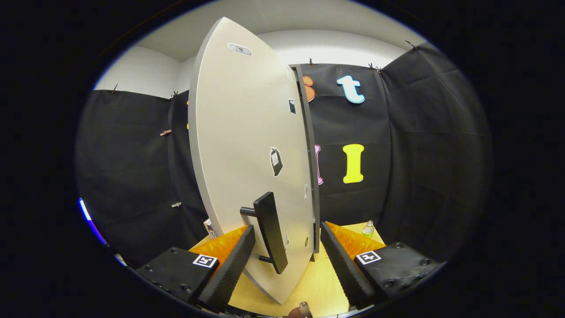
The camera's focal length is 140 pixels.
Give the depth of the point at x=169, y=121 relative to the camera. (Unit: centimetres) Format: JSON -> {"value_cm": 86.1}
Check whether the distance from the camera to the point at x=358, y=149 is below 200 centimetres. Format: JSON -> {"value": true}
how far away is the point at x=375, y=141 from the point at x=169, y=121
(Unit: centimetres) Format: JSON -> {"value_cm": 156.7}
